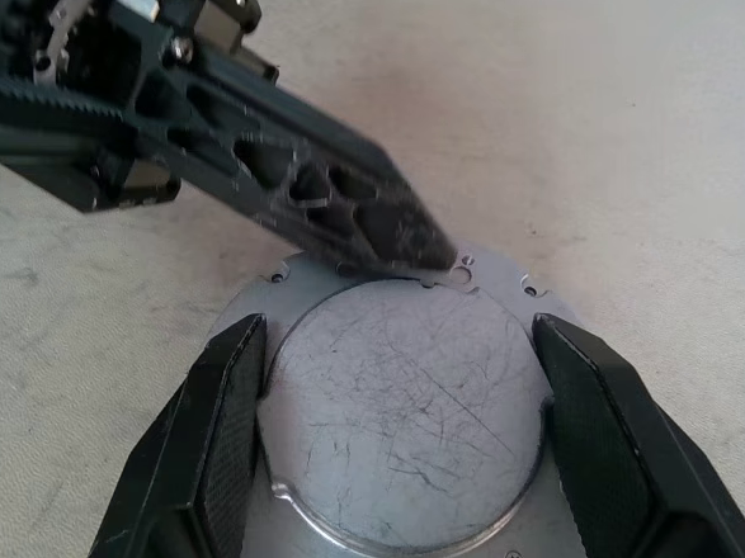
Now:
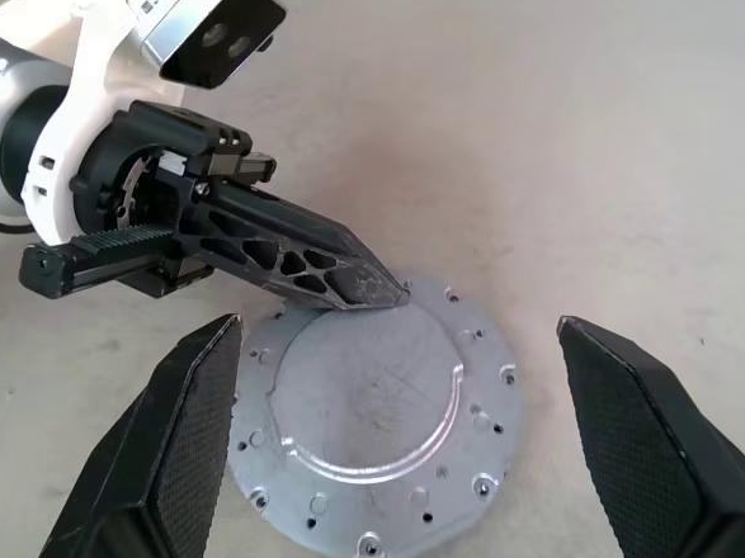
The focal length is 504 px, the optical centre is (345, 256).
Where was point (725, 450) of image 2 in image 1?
on the gripper
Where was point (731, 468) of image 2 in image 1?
on the gripper
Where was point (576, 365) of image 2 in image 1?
on the gripper
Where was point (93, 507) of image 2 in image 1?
on the gripper
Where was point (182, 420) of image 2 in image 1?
on the gripper
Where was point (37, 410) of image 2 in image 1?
out of view
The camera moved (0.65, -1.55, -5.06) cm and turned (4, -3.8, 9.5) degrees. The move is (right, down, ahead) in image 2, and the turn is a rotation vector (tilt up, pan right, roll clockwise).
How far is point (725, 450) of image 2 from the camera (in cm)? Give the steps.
Match in image 1: it moves with the camera, so can't triangulate
Depth ≈ 6.5 cm
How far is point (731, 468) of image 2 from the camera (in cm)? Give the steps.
Match in image 1: it moves with the camera, so can't triangulate
Depth ≈ 6.2 cm
